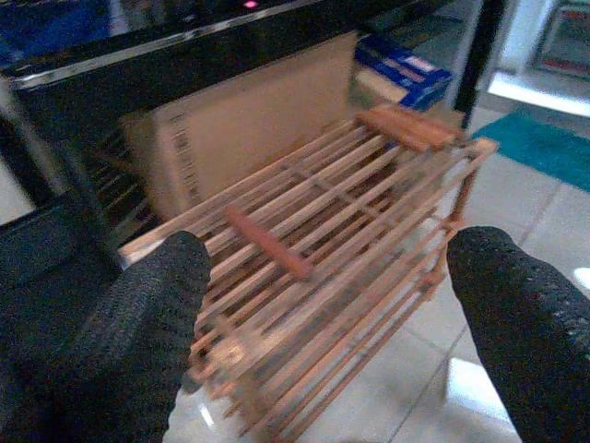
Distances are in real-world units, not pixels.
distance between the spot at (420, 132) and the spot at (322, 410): 549 mm
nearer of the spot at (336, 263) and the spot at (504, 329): the spot at (504, 329)
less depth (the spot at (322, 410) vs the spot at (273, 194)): the spot at (273, 194)
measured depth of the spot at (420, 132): 656 mm
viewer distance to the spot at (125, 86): 420 mm
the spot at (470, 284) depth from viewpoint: 89 mm
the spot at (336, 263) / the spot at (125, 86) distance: 322 mm
